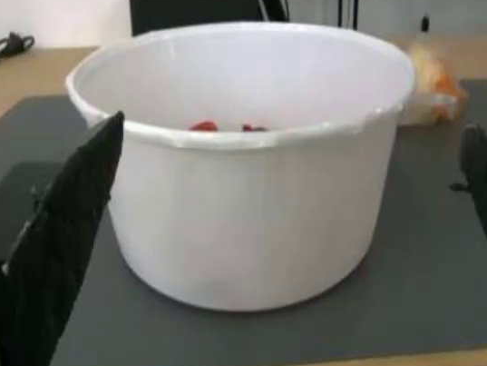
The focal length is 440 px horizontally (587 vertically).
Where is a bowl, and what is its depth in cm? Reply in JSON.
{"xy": [242, 159], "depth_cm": 21.6}
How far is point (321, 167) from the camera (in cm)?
22.9
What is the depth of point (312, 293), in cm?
26.6
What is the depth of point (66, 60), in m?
0.743
